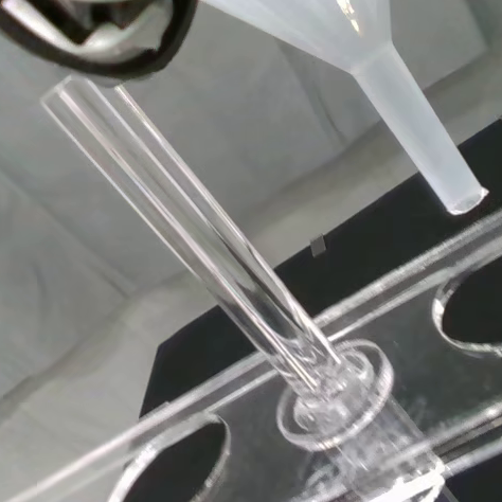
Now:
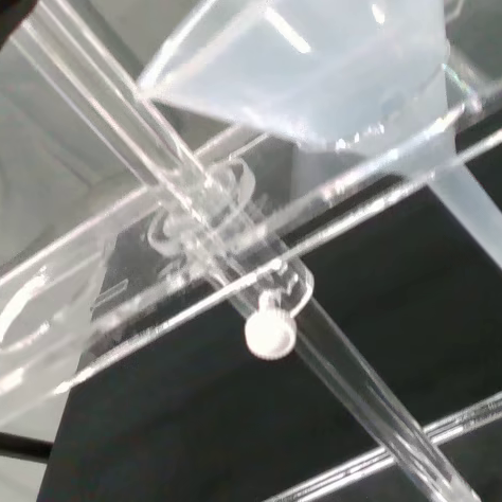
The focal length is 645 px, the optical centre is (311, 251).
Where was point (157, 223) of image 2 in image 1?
[285, 408]
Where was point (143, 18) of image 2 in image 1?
[184, 136]
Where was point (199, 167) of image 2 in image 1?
[334, 355]
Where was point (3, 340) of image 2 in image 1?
out of view
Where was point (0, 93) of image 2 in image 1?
[43, 207]
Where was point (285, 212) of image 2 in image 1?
[452, 424]
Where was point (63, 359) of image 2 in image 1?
out of view
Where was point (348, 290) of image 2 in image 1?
hidden
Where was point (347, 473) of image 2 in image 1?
out of view
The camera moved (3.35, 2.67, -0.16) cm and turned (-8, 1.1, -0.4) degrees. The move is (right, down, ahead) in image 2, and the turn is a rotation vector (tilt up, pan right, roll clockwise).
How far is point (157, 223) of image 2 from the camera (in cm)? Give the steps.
In image 1: (285, 408)
Lens distortion: small
With the camera's turn undone = (285, 408) rotated by (8, -1.1, 0.4) degrees = (273, 315)
Shift in x = 273 - 157 = 116 px
Pixels from centre = 273 - 311 = -38 px
Depth = (focal length * move right - pixels from centre * move ahead) / shift = (645 * 3.35 - (-38) * (-0.16)) / 116 = (2160.75 - 6.08) / 116 = 2154.67 / 116 = 18.6 cm
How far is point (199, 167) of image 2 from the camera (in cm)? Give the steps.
In image 1: (334, 355)
Lens distortion: small
With the camera's turn undone = (334, 355) rotated by (8, -1.1, 0.4) degrees = (321, 264)
Shift in x = 321 - 199 = 122 px
Pixels from centre = 321 - 311 = 10 px
Depth = (focal length * move right - pixels from centre * move ahead) / shift = (645 * 3.35 - 10 * (-0.16)) / 122 = (2160.75 - (-1.6)) / 122 = 2162.35 / 122 = 17.7 cm
